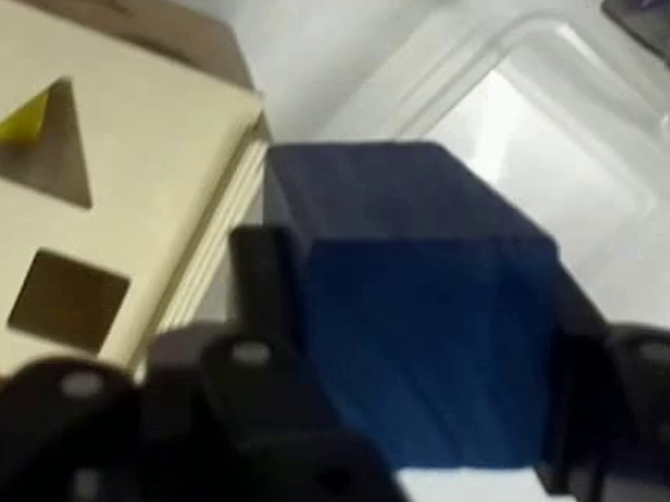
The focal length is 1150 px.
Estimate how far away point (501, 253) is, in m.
0.15
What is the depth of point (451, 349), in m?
0.15
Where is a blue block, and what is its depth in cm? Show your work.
Location: (422, 259)
Opposite edges: (300, 306), (554, 306)
Size in pixels = 554 − 300 = 254 px
True size ≈ 3.1 cm
Depth = focal length × true size ÷ size in pixels = 1150 × 3.1 ÷ 254 = 14.0 cm
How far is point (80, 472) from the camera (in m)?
0.11
